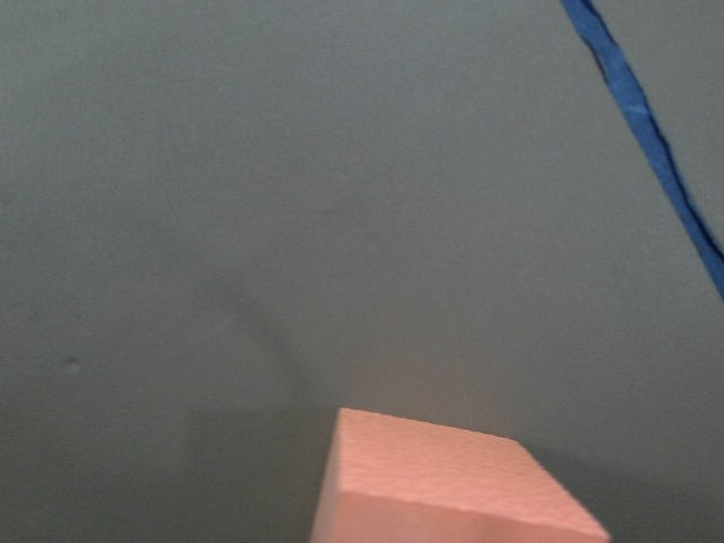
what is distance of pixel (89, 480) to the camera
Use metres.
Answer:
0.169 m
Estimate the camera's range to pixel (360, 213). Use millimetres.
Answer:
168 mm
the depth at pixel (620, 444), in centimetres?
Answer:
17.4 cm
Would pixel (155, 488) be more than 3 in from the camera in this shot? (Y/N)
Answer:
Y
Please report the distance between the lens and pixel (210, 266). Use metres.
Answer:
0.167 m
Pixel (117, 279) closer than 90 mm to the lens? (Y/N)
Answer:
N
